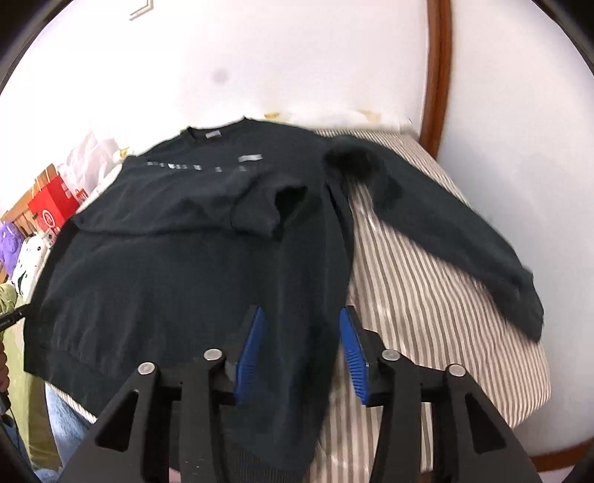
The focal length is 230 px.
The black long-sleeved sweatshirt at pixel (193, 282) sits 20.4 centimetres from the camera.
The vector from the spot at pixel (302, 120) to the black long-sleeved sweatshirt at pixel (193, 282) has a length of 46.2 centimetres.
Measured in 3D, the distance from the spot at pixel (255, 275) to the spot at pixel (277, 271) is 2.1 centimetres.
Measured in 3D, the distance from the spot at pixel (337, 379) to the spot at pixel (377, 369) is 9.1 centimetres.
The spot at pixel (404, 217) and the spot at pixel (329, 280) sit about 12.9 centimetres from each other.
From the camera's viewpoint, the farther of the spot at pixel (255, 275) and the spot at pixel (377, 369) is the spot at pixel (255, 275).
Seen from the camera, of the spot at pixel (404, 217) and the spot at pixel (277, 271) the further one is the spot at pixel (404, 217).
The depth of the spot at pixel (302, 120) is 48.9 centimetres.
